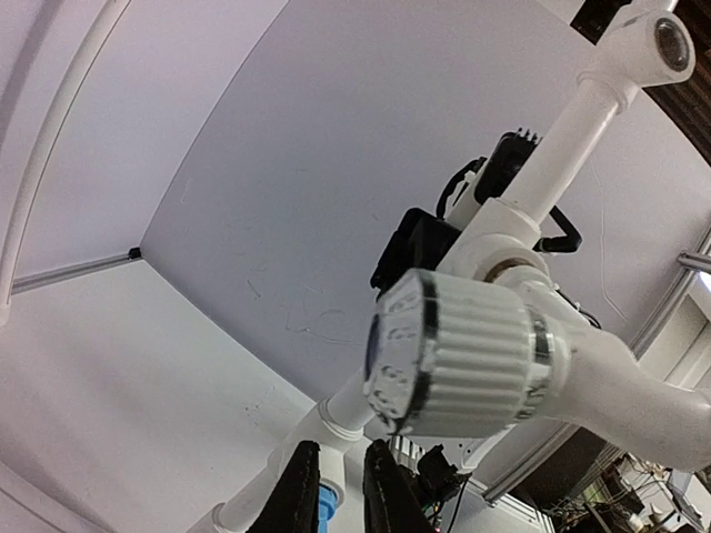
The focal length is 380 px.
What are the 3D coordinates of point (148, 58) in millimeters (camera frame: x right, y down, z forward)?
(-315, -320, 487)

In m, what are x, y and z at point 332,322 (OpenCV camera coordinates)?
(-0.028, 0.129, 0.772)

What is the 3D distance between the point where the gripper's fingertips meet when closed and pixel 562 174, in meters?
0.163

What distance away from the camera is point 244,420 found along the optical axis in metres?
0.596

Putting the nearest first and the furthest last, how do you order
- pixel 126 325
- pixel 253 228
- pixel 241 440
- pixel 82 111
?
pixel 82 111 < pixel 241 440 < pixel 126 325 < pixel 253 228

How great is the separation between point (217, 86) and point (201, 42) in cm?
13.4

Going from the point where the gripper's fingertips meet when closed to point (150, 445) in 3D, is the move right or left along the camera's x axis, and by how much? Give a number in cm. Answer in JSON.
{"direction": "left", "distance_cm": 27.0}

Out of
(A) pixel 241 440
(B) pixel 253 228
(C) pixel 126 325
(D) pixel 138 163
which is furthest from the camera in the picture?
(B) pixel 253 228

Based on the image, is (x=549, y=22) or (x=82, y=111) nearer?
(x=82, y=111)

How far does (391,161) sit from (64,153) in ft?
1.879

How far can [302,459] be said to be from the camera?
0.085m

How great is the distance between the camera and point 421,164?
2.262 ft

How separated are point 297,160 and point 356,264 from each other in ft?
0.784

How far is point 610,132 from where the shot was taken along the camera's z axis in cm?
60.1

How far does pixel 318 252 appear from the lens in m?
0.756

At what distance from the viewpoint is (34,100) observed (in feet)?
1.124

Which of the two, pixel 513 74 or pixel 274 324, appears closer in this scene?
pixel 513 74

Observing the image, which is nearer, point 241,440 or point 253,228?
point 241,440

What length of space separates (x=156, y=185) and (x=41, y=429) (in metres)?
0.557

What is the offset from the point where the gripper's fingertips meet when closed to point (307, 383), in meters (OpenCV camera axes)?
(-0.085, 0.217, 0.696)

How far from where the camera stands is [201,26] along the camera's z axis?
535mm

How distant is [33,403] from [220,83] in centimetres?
67.3

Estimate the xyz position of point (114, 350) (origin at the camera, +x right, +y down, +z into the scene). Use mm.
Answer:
(-379, 148, 529)

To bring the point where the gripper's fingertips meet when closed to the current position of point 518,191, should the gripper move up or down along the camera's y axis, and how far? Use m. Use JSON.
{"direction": "up", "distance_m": 0.086}

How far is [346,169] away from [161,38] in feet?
1.364

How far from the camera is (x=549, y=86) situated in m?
0.613

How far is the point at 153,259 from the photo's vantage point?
2.709 ft
